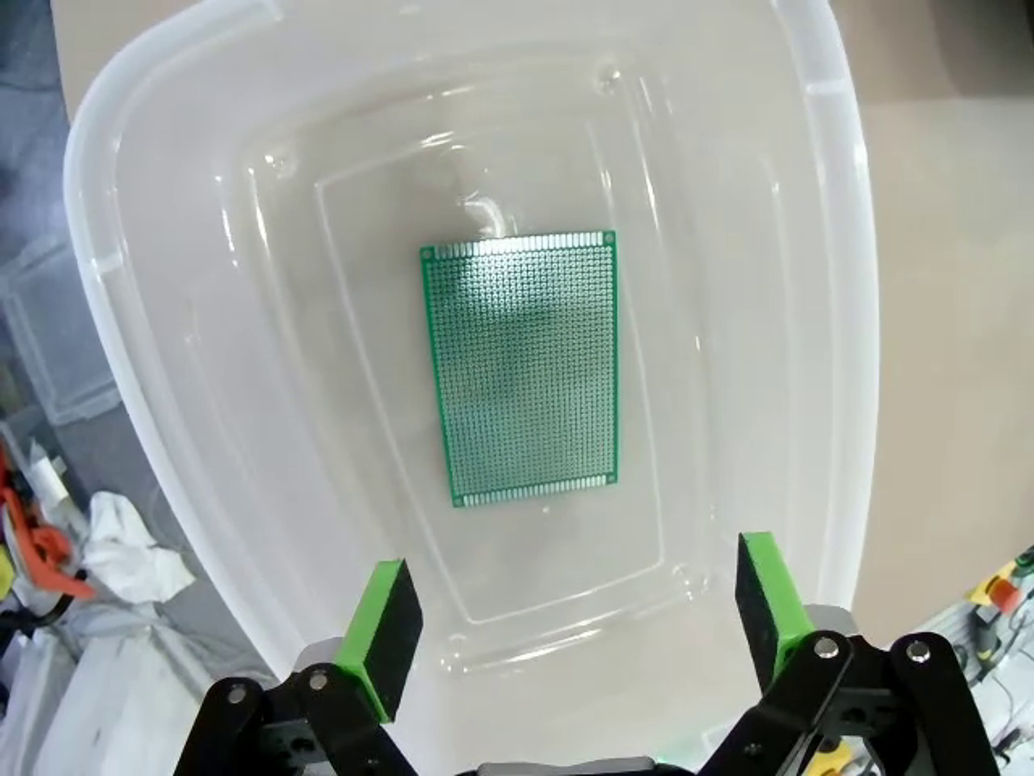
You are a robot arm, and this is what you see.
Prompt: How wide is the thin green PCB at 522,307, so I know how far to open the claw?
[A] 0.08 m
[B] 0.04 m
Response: A

